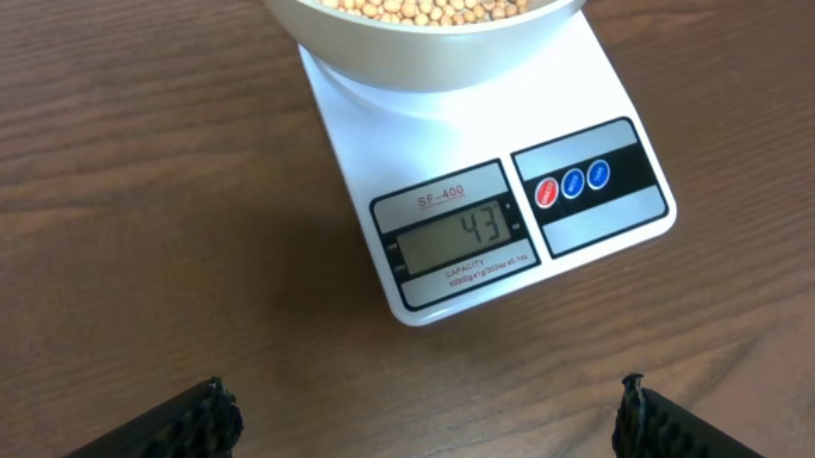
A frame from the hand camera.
Query: Where does the scale located at (506, 182) sit, left or right, with respect to the gripper?
Result: right
Query: gripper pushed 8.4 centimetres where it points... still short of the scale located at (506, 182)?
Result: Yep.
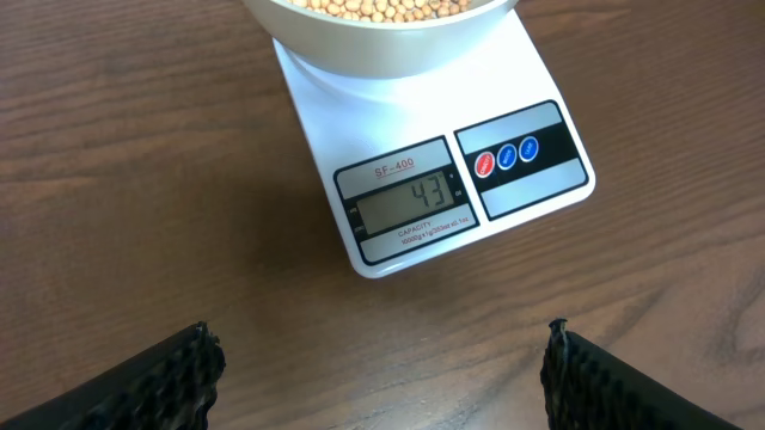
Query: Where does the scale located at (450, 155) sit, left or right, with respect to the gripper?
Result: right
Query: gripper pushed 9.6 centimetres where it points... still short of the scale located at (450, 155)?
Result: Yep.
